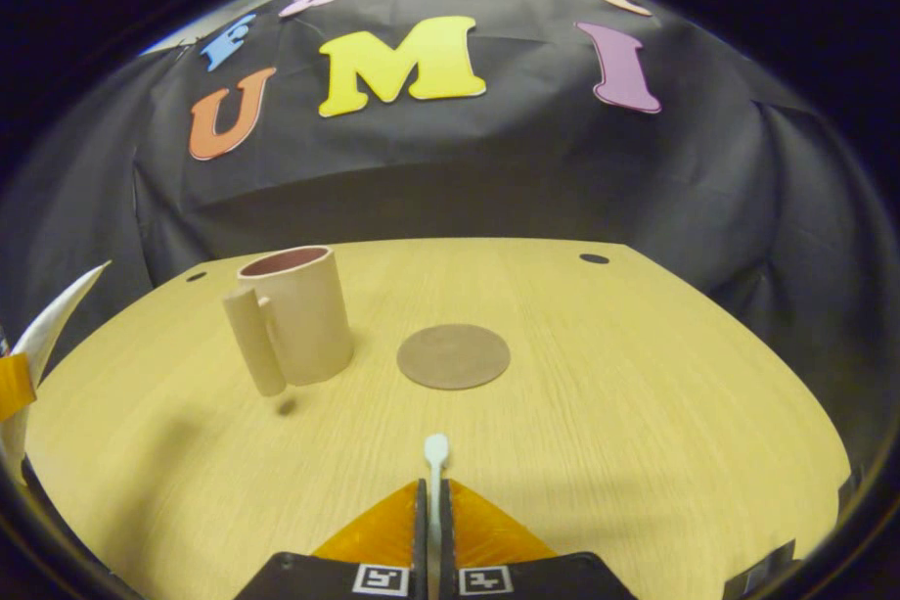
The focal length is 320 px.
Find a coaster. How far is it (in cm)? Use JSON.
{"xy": [453, 354], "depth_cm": 26.6}
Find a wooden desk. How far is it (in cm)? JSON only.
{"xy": [641, 394], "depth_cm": 20.4}
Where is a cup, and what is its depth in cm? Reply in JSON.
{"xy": [293, 314], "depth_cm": 20.0}
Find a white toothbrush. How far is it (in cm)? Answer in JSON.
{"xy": [433, 457], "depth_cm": 16.4}
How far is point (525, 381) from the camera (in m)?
0.232
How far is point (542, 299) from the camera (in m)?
0.359
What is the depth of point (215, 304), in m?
0.415
